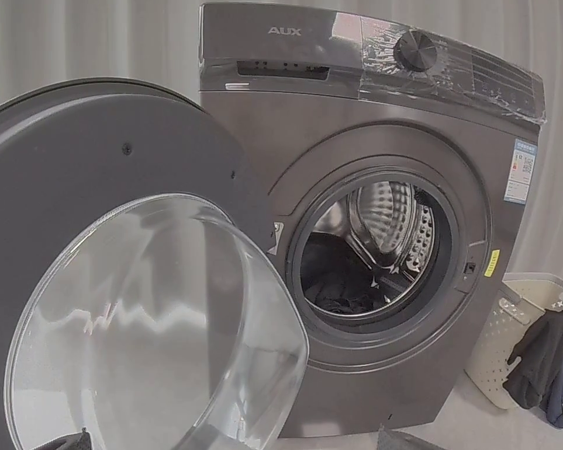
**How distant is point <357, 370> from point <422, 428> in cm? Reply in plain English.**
Straight-line distance, point <422, 428> to point <357, 370>: 35 cm.

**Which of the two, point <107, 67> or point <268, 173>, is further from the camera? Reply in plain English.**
Out of point <107, 67> and point <268, 173>, the one further from the camera is point <107, 67>.

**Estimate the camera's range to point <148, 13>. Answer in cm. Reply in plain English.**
The camera is separated from point <148, 13> by 75 cm.

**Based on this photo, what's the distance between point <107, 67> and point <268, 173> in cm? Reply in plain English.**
Measured point to point, point <107, 67> and point <268, 173> are 70 cm apart.

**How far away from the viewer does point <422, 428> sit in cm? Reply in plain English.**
The scene depth at point <422, 428> is 67 cm.

